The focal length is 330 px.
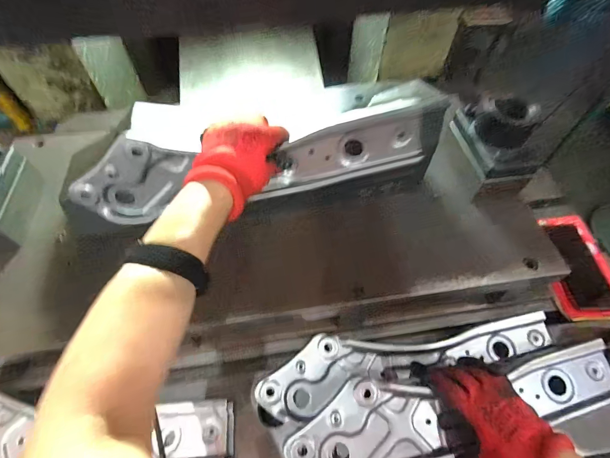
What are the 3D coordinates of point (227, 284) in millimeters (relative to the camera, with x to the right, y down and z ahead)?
(-116, 83, 496)

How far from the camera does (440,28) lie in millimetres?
799

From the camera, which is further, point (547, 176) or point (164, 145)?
point (547, 176)

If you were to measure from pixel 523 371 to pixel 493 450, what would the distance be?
0.474ft

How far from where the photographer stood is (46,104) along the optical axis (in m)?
0.78

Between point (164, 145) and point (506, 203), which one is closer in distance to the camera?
point (164, 145)

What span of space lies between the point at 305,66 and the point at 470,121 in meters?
0.74

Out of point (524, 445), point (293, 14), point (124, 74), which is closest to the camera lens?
point (524, 445)

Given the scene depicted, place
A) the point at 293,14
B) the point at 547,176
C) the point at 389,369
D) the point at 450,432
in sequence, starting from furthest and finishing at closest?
the point at 293,14
the point at 547,176
the point at 389,369
the point at 450,432

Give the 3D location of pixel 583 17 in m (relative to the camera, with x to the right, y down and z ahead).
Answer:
(0.475, -0.362, 0.569)

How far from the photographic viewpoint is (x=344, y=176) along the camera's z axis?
43.3cm

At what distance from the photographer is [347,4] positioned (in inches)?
41.00

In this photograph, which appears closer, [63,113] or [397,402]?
[397,402]

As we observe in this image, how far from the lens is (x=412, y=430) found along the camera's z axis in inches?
16.14

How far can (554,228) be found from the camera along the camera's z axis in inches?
24.87

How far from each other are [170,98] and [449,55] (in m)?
0.90

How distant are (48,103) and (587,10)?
1.10m

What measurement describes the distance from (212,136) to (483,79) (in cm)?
73.8

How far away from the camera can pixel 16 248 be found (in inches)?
18.43

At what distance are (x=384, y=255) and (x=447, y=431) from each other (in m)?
0.24

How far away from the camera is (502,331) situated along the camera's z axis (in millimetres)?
511

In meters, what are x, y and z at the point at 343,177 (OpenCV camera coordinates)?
(0.050, -0.068, 0.433)

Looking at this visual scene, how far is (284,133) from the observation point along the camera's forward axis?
376mm
